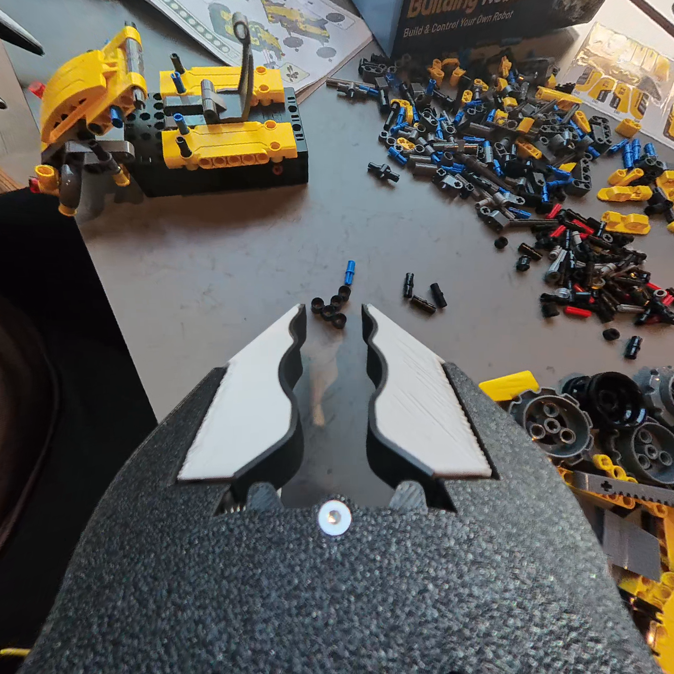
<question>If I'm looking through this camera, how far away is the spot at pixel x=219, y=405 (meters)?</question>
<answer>That's 0.079 m.</answer>
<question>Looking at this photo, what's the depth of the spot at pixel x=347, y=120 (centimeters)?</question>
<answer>Looks like 21.9 cm.</answer>
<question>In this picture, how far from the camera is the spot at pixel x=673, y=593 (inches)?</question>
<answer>Roughly 5.1 in from the viewpoint.</answer>
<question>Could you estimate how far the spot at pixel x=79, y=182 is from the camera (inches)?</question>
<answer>Estimated at 6.0 in.</answer>
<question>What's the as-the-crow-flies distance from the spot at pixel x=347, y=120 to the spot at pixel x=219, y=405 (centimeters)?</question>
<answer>They're about 23.7 cm apart.</answer>
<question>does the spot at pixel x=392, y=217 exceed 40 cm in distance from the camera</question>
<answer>no</answer>
